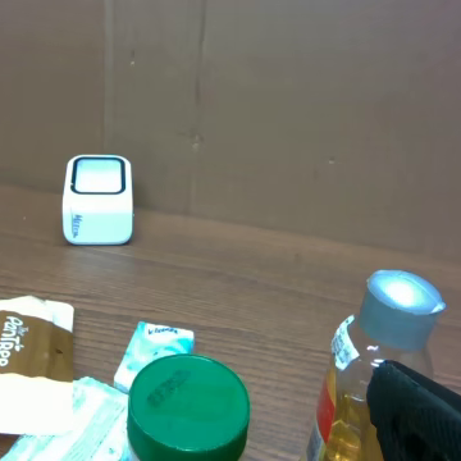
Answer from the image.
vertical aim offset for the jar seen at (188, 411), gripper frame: 4.0 inches down.
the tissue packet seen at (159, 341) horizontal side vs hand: Left.
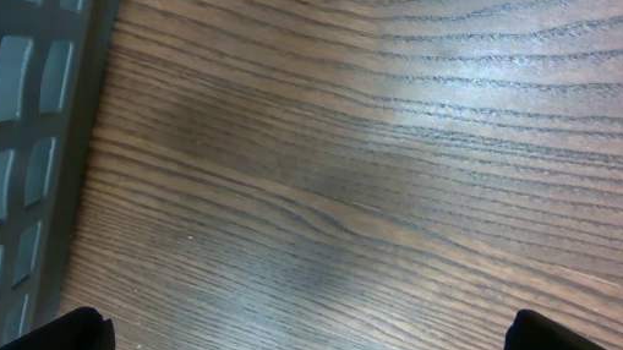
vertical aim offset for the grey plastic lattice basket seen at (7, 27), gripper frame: 2.6 inches up.
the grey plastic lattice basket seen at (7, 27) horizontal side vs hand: Left.
